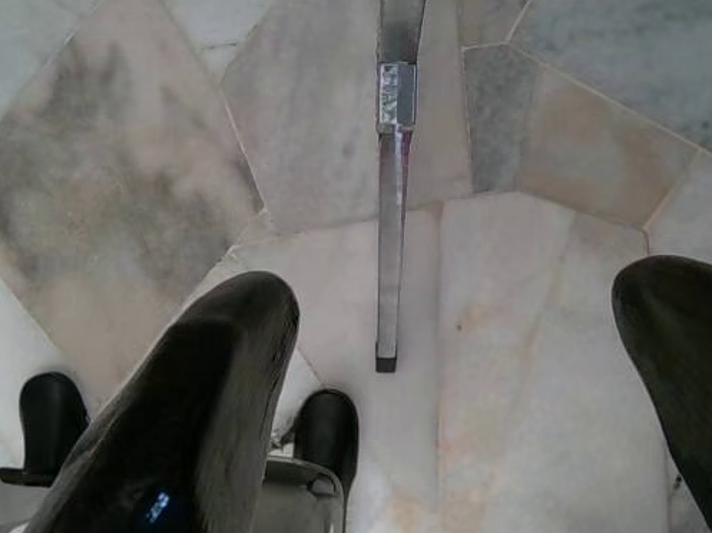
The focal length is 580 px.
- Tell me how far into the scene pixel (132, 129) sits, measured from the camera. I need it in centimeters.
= 67.3
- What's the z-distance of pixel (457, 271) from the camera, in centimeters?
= 64.9
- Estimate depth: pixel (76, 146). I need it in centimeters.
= 67.5
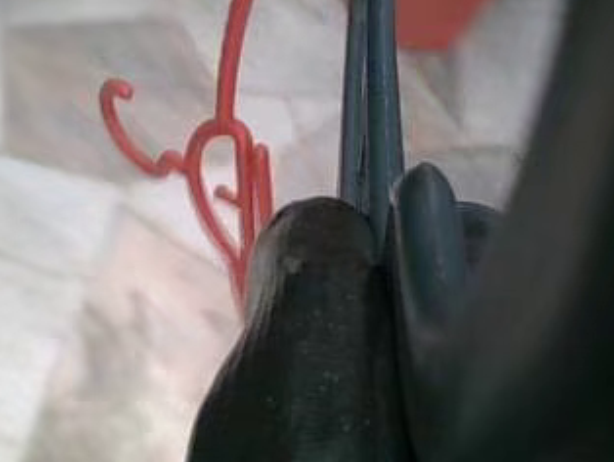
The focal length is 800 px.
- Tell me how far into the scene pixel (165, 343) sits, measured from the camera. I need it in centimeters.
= 86.5
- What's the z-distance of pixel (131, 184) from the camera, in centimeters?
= 94.3
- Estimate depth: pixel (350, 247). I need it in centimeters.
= 8.0
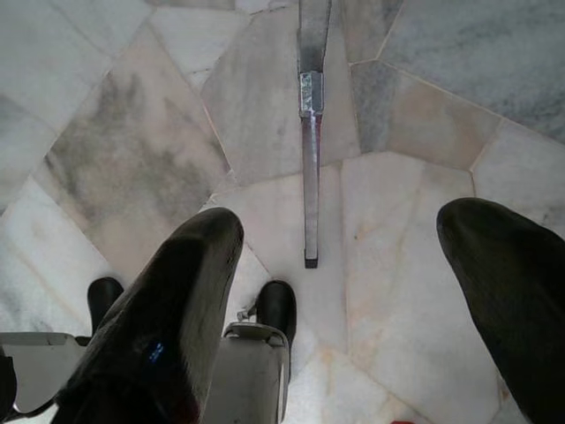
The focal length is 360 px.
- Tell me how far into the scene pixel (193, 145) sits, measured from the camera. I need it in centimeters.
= 66.2
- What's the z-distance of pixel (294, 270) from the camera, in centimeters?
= 64.2
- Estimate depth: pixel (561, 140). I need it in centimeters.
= 62.9
